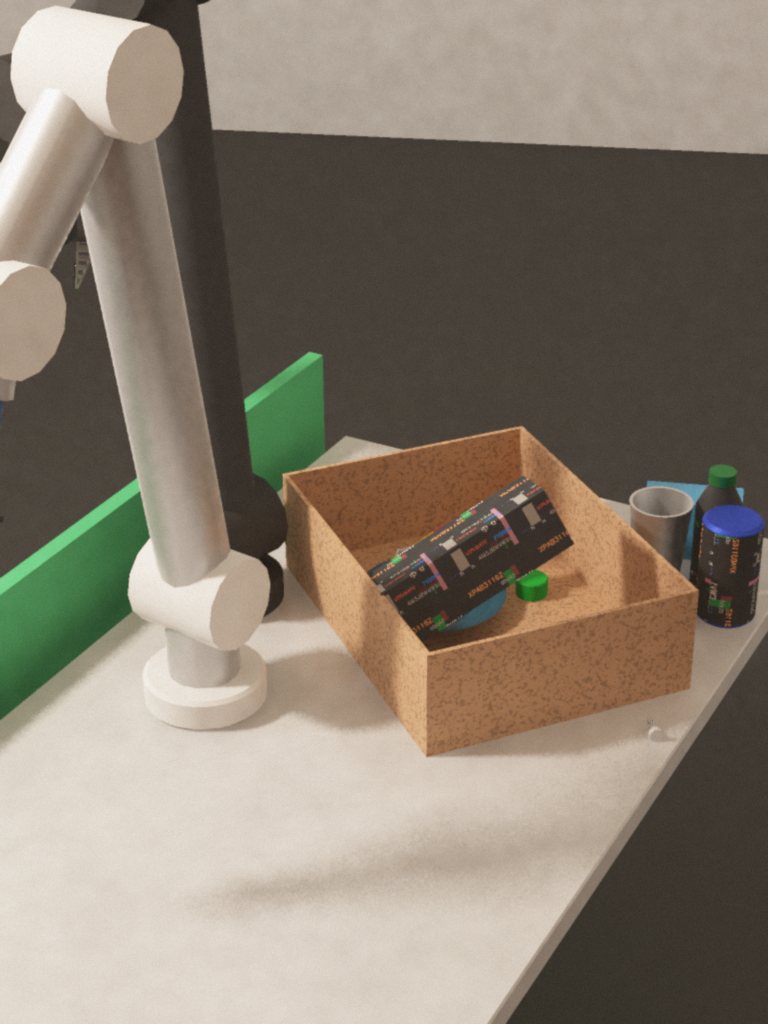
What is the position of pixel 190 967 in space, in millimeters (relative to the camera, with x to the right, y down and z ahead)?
(-165, 388, 1630)

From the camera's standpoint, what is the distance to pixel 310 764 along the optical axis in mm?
1877

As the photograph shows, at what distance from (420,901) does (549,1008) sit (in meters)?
0.858

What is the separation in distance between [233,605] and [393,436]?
2047 mm

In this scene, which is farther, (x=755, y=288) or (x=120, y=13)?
(x=755, y=288)

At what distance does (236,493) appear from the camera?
205.2 centimetres

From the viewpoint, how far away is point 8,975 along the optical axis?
1.622 meters

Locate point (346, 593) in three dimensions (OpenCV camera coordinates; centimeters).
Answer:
(-4.0, 8.6, 201.9)

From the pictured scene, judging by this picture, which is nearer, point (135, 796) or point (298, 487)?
point (135, 796)

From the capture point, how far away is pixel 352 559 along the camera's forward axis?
1985mm

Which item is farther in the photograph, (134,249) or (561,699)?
(561,699)

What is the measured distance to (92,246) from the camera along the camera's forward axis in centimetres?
165.7

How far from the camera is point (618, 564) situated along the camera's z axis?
2.074 metres

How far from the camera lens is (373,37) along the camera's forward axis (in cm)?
543.2

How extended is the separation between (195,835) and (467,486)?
637mm

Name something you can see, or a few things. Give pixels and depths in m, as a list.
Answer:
- box (473, 557): 1.936 m

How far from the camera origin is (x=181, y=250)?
6.335 feet

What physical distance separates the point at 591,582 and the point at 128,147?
0.808m
